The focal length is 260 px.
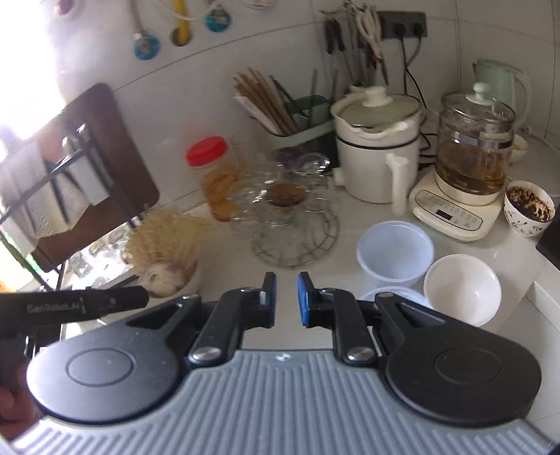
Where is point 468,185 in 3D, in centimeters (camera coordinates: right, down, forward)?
(33.0, -7.0, 36.7)

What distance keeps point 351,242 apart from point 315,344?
19.4cm

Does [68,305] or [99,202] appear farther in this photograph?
[99,202]

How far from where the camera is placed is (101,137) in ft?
1.338

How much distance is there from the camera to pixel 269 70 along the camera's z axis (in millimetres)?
512

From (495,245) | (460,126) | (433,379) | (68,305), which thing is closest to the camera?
(433,379)

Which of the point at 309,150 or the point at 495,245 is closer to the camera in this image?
the point at 495,245

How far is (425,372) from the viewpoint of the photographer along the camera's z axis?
1.79 inches

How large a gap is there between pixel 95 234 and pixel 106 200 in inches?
4.09

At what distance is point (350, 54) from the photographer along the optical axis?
0.490 meters

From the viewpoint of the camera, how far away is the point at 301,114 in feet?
1.758

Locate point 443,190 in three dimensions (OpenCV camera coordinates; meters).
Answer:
(0.311, -0.067, 0.426)

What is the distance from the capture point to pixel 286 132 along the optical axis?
51.1cm

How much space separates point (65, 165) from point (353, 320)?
0.478m

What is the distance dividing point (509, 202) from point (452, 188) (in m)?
0.119

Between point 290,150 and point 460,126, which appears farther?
point 290,150

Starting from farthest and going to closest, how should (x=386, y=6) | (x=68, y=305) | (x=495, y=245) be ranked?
(x=386, y=6) → (x=495, y=245) → (x=68, y=305)

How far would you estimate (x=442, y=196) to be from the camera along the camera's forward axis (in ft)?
1.391

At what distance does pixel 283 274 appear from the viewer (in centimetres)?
43.7

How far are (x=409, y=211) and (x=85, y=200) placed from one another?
0.621 m

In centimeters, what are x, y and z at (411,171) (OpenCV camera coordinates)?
(24.8, -10.4, 44.4)

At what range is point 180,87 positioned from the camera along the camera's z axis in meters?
0.465

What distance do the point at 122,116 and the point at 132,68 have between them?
0.347ft
